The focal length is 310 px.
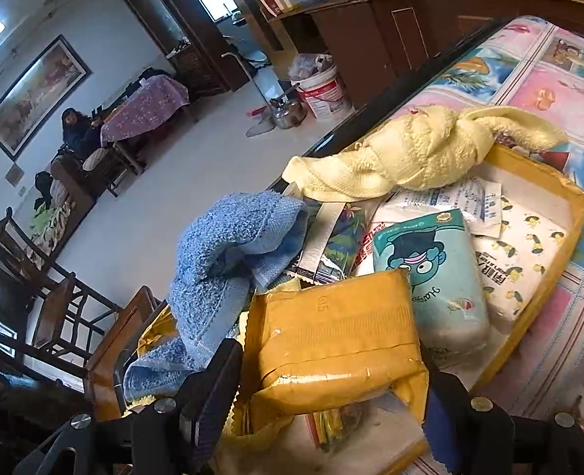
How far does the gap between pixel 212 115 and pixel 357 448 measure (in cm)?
338.5

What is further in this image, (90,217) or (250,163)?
(90,217)

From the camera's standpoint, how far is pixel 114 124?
2.751 m

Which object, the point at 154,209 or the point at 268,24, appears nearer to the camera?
the point at 268,24

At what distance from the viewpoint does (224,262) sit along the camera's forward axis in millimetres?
190

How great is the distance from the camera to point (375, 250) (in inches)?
6.48

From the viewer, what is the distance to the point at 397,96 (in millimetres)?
332

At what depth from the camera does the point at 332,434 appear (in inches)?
5.25

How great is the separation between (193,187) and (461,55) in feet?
6.943

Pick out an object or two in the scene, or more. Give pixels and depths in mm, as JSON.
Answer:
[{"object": "teal tissue pack", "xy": [436, 279], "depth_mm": 124}, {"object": "yellow-wrapped soft packet", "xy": [336, 344], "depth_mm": 98}]

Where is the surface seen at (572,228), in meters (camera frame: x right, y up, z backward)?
(0.157, 0.010, -0.121)

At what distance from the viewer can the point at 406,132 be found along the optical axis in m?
0.154

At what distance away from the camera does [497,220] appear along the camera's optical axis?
0.156 meters

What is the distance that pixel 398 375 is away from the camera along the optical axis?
0.279 ft

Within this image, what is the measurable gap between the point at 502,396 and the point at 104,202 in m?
4.159

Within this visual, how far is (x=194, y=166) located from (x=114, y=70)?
290.0 centimetres

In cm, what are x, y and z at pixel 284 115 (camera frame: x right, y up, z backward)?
(-6.4, 84.0, -202.0)

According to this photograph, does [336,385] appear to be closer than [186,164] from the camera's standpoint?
Yes
